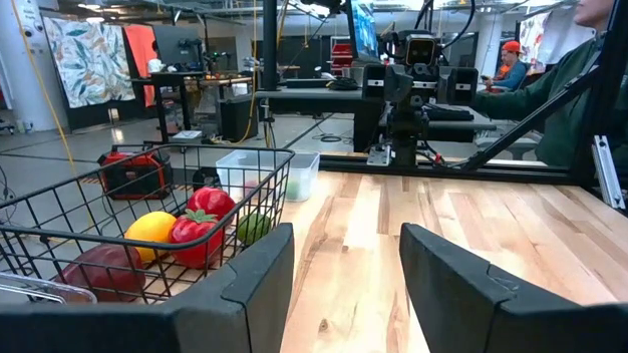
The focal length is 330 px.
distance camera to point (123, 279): 333 mm
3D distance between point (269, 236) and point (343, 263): 345 mm
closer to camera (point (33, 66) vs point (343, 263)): Point (343, 263)
